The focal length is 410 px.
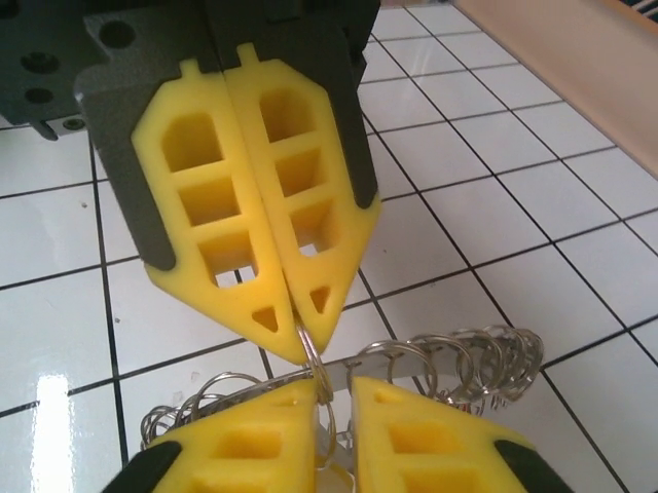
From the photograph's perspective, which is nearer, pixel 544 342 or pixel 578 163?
pixel 544 342

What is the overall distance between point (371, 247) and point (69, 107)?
291 mm

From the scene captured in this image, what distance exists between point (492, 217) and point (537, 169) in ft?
0.356

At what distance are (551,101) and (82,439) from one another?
64.6 cm

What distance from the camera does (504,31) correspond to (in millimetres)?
671

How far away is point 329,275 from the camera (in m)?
0.090

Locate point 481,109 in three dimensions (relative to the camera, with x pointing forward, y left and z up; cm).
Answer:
(52.7, -19.9, 18.5)

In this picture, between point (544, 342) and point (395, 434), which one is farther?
point (544, 342)

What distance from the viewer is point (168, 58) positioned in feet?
0.254

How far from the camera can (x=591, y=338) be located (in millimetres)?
339

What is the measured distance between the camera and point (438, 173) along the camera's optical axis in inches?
17.42

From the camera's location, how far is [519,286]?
364mm

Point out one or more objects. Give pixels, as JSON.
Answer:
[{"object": "keyring", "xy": [322, 372]}]

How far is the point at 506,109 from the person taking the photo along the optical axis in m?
0.535

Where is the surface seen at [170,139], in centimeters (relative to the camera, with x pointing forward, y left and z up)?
(8.0, 3.1, 2.2)

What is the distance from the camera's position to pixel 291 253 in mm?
87

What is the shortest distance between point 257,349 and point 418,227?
192 mm

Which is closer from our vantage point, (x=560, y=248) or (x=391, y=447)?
(x=391, y=447)
